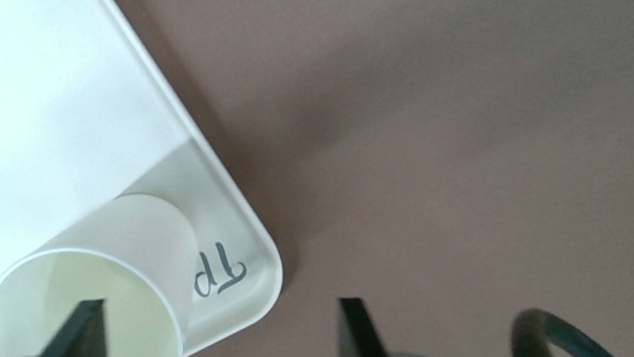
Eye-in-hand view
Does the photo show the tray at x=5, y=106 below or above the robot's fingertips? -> above
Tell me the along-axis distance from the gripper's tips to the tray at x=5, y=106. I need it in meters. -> 0.096 m
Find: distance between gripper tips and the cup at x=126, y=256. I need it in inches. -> 1.6 in
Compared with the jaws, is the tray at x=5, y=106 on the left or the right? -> left
